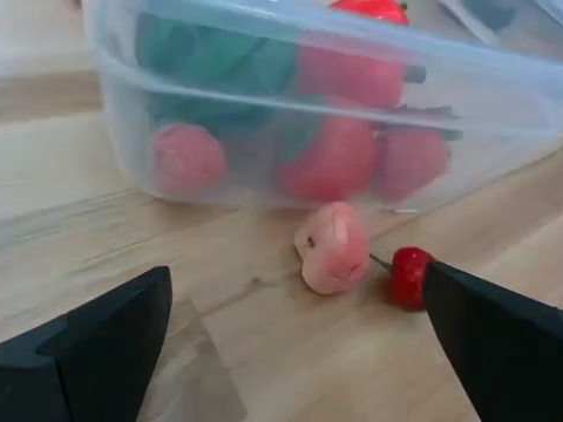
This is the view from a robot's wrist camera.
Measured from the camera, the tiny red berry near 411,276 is 13.8 centimeters away.
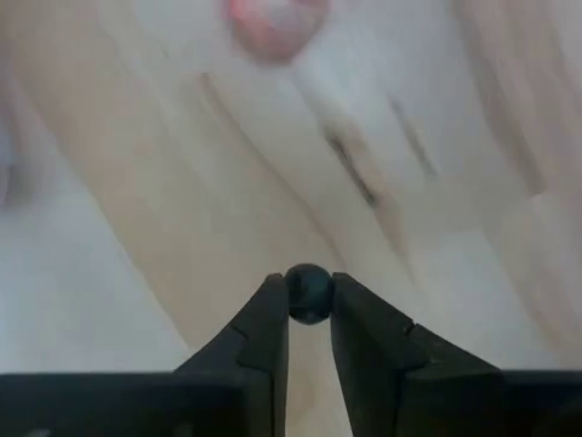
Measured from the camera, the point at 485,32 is 12.2 centimeters away.
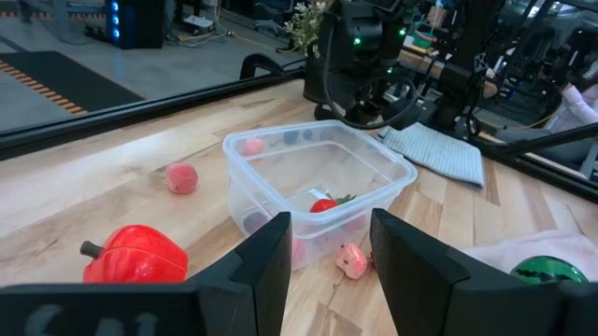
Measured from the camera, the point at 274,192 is 21.5 centimeters away.
